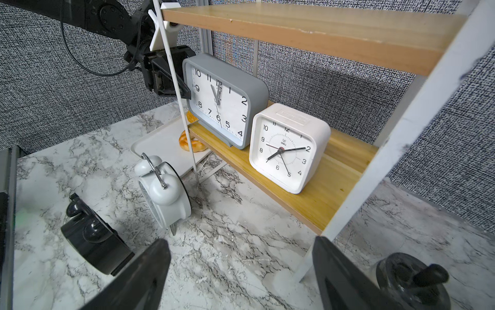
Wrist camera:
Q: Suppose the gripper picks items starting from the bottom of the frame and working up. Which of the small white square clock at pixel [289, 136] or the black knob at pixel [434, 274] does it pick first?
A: the black knob
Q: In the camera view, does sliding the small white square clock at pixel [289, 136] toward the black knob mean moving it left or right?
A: right
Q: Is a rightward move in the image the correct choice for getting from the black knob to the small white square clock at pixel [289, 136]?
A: no
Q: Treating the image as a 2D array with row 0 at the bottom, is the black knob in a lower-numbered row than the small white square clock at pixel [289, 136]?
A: yes
